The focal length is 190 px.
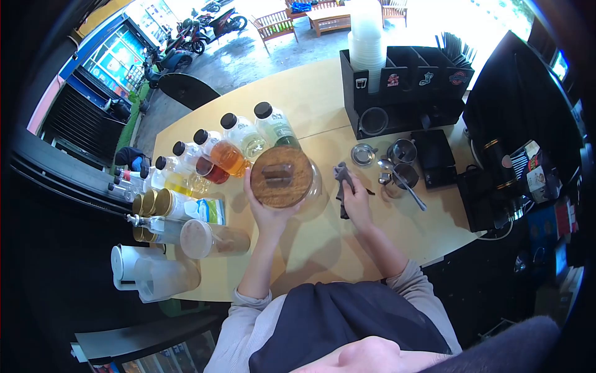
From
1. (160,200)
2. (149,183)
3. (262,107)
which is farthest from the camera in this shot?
(149,183)

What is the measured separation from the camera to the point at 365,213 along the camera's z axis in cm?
43.2

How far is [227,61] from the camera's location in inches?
121.67

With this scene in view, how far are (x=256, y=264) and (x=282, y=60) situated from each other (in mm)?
3209

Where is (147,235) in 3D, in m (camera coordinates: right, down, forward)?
(-0.501, 0.139, 0.457)

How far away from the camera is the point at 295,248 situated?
0.522m

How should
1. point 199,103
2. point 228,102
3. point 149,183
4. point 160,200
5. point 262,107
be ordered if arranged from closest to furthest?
point 262,107, point 160,200, point 149,183, point 228,102, point 199,103

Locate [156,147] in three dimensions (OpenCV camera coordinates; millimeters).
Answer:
(-798, -249, 805)

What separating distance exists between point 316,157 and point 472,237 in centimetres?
59.4

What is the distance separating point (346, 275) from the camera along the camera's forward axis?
0.480 metres

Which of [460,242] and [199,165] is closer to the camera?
[460,242]

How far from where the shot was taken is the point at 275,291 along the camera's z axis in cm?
51.5

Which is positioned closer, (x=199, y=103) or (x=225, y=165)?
(x=225, y=165)

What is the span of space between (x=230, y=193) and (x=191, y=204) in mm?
142

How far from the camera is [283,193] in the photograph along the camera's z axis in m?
0.349

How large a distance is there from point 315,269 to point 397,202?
29.7cm

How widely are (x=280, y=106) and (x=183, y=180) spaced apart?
46.8 cm

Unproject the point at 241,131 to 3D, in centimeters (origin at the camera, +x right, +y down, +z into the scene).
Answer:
(-17.5, -17.8, 51.7)

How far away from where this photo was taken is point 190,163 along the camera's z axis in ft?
1.736

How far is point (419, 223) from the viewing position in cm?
46.4

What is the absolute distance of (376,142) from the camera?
1.802 feet

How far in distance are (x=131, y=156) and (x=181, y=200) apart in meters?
2.331
